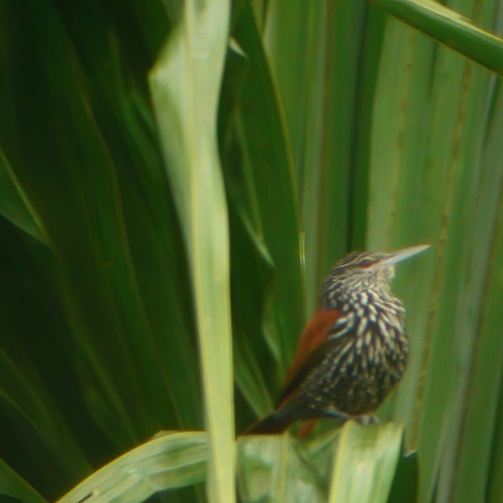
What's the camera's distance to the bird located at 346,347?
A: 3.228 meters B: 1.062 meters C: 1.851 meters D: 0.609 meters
B
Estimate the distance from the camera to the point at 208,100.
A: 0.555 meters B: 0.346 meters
A
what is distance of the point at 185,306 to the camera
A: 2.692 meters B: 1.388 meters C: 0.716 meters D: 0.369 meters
C
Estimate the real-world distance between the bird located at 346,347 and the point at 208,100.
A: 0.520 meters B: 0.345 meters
A
